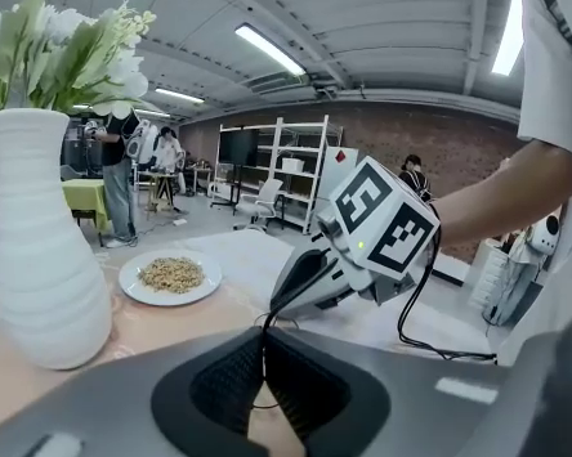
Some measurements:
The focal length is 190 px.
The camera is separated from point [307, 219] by 3.36 m.
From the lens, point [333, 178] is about 3.04 m away.
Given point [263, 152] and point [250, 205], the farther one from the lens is point [263, 152].
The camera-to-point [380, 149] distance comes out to 3.10 m.
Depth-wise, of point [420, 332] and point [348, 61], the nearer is point [420, 332].
